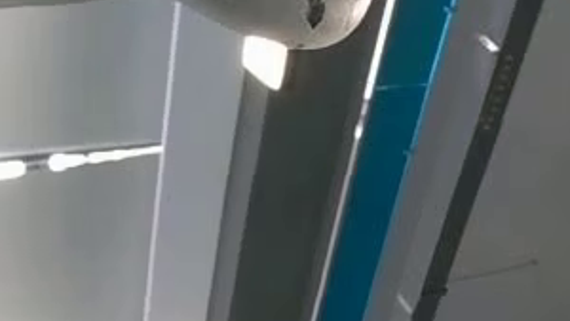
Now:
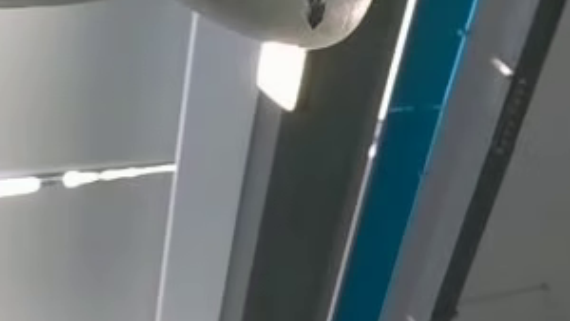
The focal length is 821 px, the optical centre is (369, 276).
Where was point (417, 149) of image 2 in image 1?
[403, 128]
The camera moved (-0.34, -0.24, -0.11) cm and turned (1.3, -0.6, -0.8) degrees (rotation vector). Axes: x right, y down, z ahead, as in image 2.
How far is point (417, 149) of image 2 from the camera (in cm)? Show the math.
Match in image 1: (403, 128)
Lens distortion: small
With the camera's turn undone = (403, 128) rotated by (-1.3, 0.6, 0.8) degrees = (413, 148)
Parallax in x = 413 − 417 = -4 px, too small to triangulate
Depth by eye ≈ 111.4 cm
